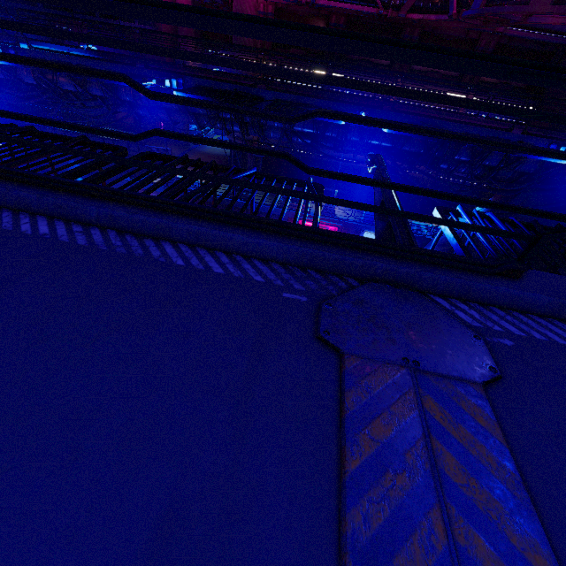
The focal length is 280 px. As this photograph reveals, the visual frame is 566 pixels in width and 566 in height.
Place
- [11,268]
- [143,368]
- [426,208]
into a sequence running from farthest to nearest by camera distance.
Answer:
[426,208] > [11,268] > [143,368]

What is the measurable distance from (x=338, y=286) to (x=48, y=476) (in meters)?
1.80

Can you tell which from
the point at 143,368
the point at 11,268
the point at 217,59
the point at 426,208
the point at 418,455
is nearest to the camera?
the point at 418,455

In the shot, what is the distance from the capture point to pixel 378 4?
16000mm

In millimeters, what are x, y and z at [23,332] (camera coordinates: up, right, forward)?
(-260, -1349, 1471)

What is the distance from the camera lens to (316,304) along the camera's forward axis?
1927 millimetres

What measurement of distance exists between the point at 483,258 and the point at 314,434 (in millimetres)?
3131

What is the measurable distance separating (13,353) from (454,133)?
8.82 feet

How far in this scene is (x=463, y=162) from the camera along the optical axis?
44.0ft

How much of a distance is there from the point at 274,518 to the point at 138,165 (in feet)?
7.75

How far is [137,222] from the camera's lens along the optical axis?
227cm

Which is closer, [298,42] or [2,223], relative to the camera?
[298,42]

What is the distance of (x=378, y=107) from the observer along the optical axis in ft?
37.7

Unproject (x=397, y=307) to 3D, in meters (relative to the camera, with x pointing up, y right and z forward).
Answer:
(-0.17, 0.80, 1.97)

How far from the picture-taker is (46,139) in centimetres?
446

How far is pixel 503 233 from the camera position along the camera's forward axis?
2.04 meters

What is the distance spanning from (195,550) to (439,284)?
2.12 meters

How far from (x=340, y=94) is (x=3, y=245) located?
16280 mm

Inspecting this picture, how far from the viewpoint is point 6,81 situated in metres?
14.7

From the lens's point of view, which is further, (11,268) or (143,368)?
(11,268)

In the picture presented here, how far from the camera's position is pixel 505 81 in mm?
20141

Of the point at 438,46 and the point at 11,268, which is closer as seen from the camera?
the point at 438,46

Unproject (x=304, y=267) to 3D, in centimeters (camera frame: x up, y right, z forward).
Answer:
(12, 17, 223)
